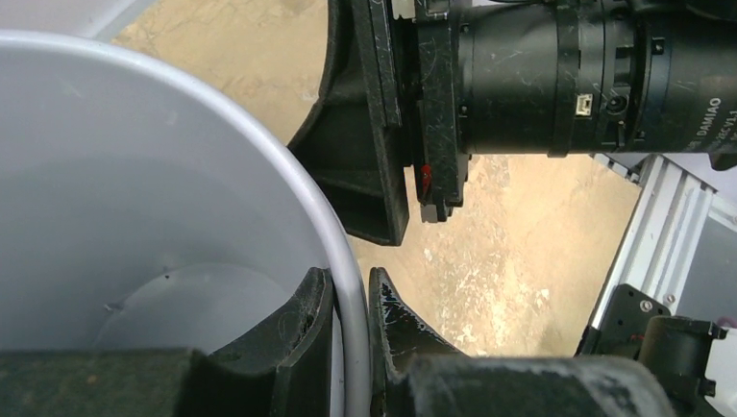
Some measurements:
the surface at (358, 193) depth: 17.3cm
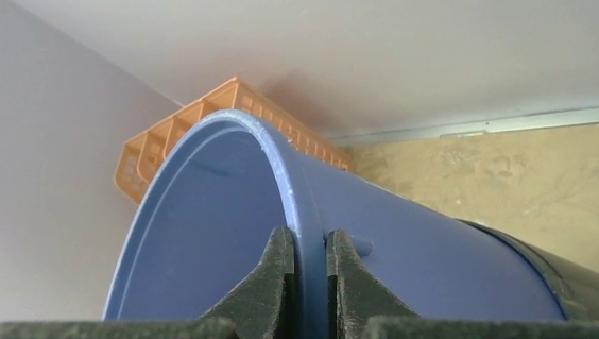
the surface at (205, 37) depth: 70.5cm
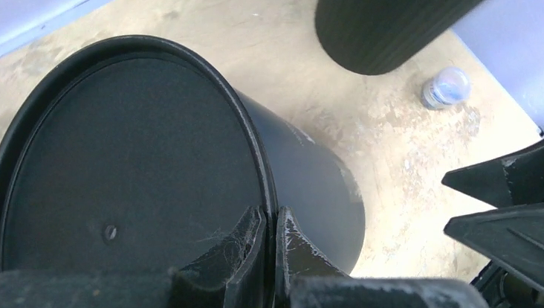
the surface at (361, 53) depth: 47.6cm
